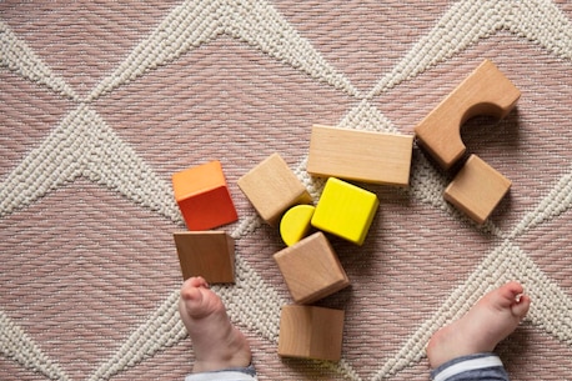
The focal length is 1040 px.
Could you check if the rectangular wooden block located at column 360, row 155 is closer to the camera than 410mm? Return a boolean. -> false
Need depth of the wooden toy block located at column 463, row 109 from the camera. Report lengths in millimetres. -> 882mm
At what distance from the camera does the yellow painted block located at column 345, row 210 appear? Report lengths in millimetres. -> 870mm
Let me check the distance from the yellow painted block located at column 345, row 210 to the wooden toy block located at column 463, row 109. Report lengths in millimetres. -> 132mm
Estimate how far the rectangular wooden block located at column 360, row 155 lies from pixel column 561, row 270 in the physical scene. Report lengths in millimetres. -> 201mm
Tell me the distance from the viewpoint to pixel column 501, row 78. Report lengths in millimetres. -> 885mm
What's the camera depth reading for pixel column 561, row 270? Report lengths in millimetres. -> 906mm
